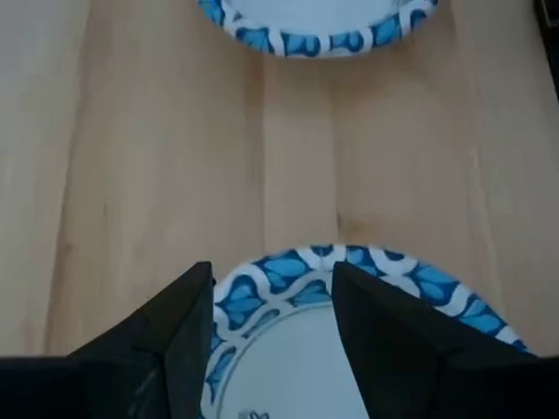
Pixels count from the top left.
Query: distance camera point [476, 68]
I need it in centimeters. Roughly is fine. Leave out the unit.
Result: 28
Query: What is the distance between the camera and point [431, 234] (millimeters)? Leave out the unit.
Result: 243
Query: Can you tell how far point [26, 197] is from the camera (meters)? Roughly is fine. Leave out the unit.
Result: 0.25
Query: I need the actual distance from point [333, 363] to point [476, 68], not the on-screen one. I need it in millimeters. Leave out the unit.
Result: 223
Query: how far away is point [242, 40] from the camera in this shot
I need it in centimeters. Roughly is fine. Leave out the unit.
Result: 23
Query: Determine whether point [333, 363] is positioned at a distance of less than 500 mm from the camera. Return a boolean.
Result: true
